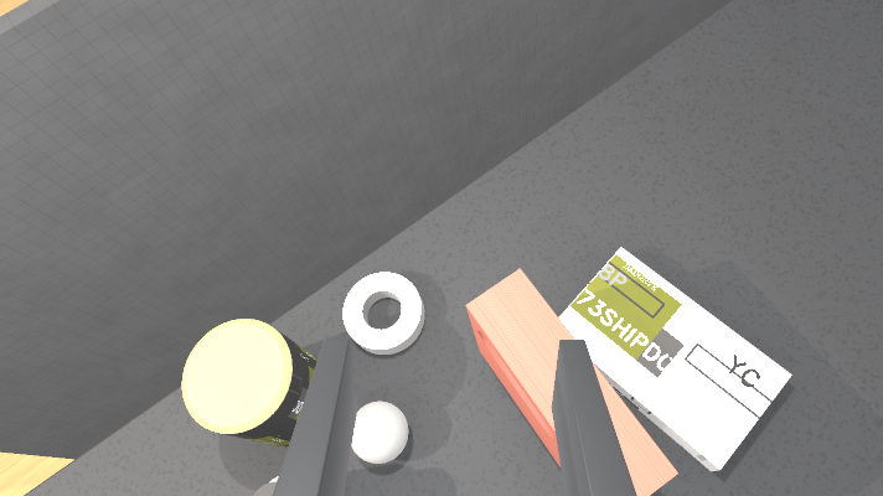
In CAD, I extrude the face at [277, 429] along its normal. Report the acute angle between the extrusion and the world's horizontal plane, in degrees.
0°.
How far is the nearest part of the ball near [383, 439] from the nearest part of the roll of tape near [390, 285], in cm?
4 cm.
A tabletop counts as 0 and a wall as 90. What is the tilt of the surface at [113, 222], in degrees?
90°.
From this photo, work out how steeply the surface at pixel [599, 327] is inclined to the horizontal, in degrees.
0°.
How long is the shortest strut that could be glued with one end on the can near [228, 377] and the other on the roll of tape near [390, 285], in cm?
3 cm.
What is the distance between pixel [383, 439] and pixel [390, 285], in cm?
12 cm.
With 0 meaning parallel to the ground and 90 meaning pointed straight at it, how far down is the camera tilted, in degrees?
68°.
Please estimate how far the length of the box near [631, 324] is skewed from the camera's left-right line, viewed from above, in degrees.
44°.
